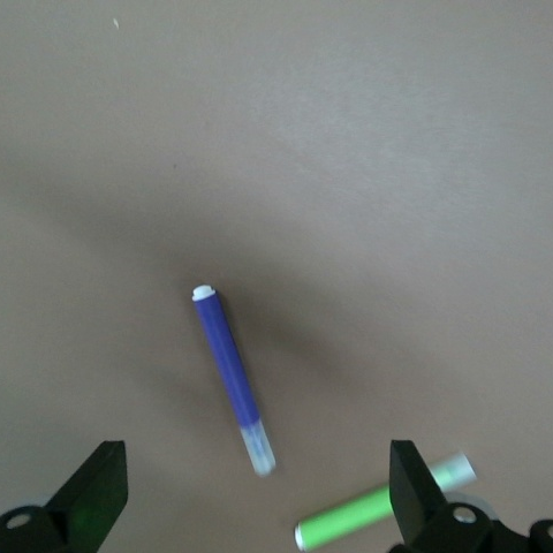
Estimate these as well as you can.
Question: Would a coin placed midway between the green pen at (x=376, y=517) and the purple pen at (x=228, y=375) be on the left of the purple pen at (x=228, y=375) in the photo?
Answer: no

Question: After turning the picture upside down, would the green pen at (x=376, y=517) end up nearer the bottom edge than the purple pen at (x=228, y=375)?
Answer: no

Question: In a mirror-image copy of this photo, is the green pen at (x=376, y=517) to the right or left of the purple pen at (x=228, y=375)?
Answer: left

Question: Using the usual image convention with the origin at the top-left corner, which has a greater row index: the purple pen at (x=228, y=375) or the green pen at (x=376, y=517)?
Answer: the green pen

